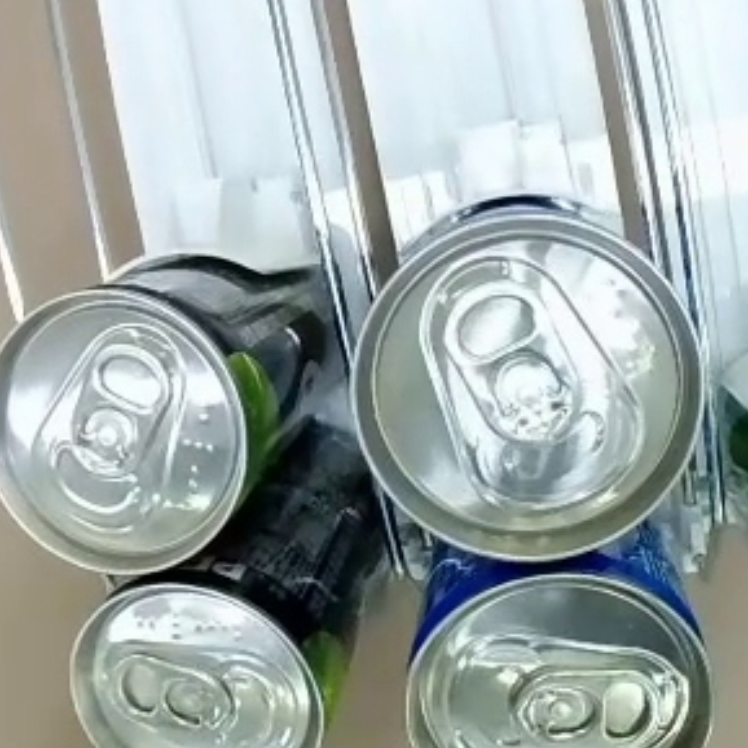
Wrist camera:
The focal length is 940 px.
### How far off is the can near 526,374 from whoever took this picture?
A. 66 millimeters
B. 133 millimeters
B

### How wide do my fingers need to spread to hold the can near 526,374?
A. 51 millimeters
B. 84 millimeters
A

